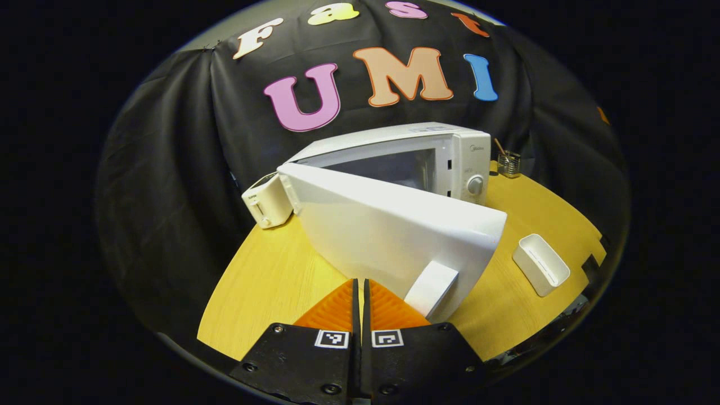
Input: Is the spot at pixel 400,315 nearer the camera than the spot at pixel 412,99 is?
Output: Yes
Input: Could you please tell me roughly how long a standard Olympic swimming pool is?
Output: An Olympic swimming pool is 50 metres long.
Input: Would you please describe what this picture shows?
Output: A gripper with orange fingers faces an open white microwave on a yellowish wooden table, with other small items nearby and colourful letters on a black curtain behind.
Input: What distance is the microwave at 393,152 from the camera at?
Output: 280 millimetres
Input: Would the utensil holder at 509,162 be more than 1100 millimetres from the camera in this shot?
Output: No
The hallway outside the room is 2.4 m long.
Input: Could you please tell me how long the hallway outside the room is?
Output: 2.4 m
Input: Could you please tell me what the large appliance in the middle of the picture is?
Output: It is a white microwave with its door open.
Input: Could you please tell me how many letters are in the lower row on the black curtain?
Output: There are three letters in the lower row.
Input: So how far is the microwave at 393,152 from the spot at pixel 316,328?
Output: 282 millimetres
